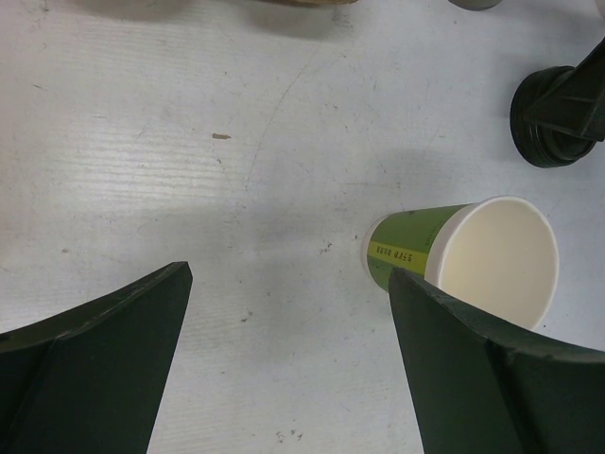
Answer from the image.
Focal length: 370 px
- Of the surface at (102, 425) and the surface at (267, 59), which has the smaller depth?
- The surface at (102, 425).
- Which is at less depth: the surface at (98, 209) or the surface at (306, 140)?
- The surface at (98, 209).
- Camera-to-surface at (60, 350) range?
- 7.2 centimetres.
- Give me the depth of the surface at (551, 430).
- 5.7 centimetres.
- what's the real distance the surface at (306, 140) to the surface at (267, 59)
- 6.3 centimetres.
